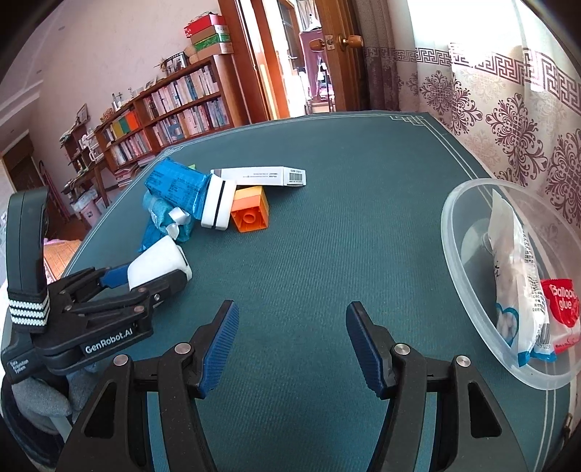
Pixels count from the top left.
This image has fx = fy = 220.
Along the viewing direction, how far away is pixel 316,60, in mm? 1924 mm.
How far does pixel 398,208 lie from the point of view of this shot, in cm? 21.5 cm.
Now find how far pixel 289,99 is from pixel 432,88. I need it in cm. 240.4 cm.
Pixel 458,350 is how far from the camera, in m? 0.111 m.
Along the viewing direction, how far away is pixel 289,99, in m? 2.363 m.
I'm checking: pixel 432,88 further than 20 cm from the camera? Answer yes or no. Yes.
